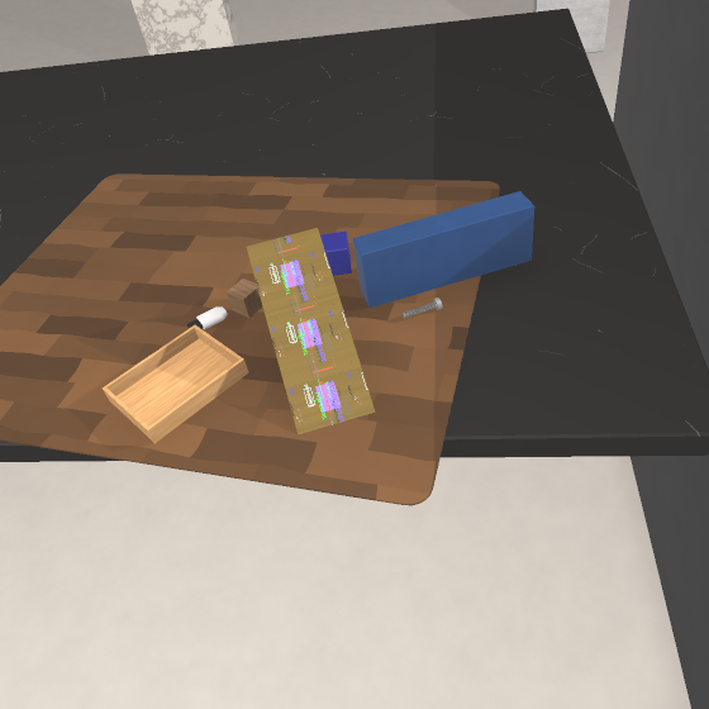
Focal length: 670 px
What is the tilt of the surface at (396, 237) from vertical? roughly 89 degrees
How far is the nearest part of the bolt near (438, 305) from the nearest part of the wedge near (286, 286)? roughly 57 millimetres
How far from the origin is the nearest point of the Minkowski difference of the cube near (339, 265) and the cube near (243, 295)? roughly 65 millimetres
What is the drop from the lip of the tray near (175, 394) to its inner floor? roughly 15 millimetres
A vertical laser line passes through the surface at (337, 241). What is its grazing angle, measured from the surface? roughly 90 degrees
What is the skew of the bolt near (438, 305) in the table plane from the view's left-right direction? roughly 19 degrees
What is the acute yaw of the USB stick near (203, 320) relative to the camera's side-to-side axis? roughly 34 degrees
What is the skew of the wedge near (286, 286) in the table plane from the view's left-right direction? roughly 75 degrees
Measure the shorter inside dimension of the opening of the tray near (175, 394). roughly 71 millimetres
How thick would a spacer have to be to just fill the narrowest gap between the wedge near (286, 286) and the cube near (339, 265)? roughly 39 millimetres
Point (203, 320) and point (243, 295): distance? roughly 48 millimetres
